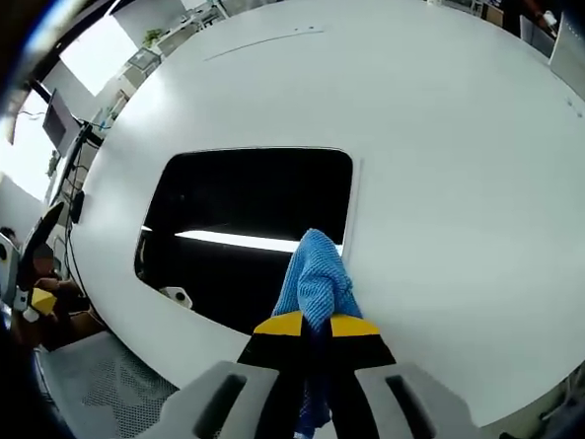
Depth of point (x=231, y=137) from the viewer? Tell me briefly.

Roughly 21.0 cm.

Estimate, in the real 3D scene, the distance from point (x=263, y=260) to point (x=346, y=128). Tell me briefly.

Approximately 13.6 cm.

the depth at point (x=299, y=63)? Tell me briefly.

It's about 23.9 cm away.

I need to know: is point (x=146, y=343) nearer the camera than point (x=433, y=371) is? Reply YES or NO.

NO

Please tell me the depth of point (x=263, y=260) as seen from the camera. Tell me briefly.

It's roughly 14.9 cm from the lens.

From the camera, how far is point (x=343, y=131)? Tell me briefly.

Its depth is about 17.3 cm.

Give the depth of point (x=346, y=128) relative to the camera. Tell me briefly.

17.4 cm from the camera.

